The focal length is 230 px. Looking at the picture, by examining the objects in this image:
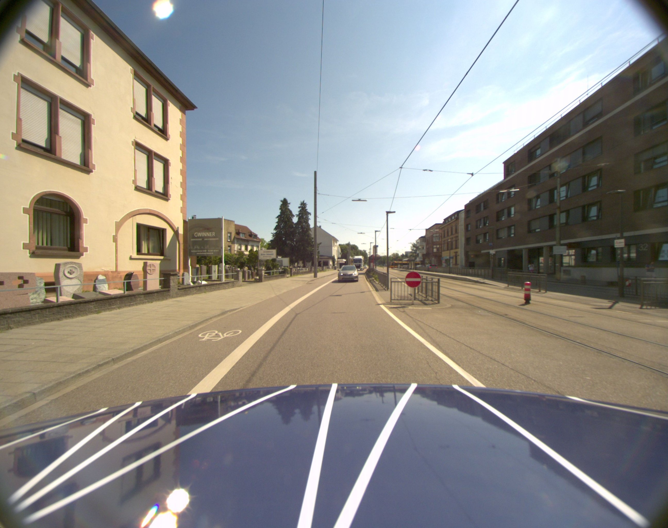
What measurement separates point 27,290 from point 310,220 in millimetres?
47281

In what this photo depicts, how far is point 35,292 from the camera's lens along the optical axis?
6623 millimetres

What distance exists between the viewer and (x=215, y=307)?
340 inches

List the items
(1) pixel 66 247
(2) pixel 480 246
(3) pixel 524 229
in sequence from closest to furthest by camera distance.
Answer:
(1) pixel 66 247, (3) pixel 524 229, (2) pixel 480 246

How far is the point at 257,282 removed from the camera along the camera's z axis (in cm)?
1782

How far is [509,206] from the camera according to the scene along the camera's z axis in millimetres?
35026

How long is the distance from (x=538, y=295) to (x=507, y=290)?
9.46 ft

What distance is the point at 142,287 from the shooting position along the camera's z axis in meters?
9.03

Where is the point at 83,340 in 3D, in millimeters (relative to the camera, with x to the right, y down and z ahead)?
(-5366, 1575, 4998)

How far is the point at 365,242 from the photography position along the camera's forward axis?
7712 centimetres

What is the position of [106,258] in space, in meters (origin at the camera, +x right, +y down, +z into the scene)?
(-9.56, -0.34, 9.78)

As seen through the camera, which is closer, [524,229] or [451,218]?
[524,229]

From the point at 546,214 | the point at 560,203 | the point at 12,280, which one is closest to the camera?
the point at 12,280

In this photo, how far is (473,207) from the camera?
4715 cm

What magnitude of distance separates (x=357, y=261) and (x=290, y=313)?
56.2 metres

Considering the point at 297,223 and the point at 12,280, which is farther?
the point at 297,223

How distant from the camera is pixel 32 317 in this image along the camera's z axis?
5.26 metres

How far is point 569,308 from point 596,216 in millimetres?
21390

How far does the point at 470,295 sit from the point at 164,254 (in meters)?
16.6

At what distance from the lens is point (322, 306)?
29.6 ft

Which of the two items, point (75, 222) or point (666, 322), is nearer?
point (666, 322)

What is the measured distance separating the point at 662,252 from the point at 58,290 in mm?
33792

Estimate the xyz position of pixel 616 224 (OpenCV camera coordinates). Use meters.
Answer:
(23.84, -3.59, 19.91)
